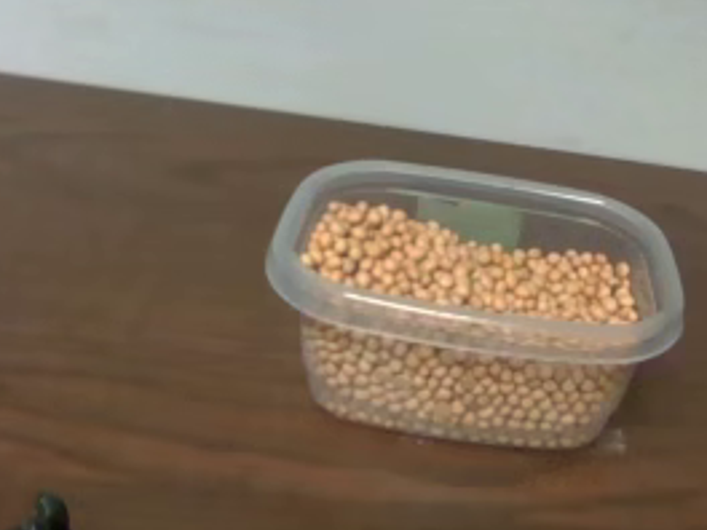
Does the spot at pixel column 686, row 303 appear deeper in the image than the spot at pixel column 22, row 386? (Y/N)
Y

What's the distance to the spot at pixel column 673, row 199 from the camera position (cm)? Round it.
Around 57 centimetres

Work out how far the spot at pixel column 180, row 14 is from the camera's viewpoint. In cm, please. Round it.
Around 60 centimetres

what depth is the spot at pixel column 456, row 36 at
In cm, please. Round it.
Around 59 centimetres

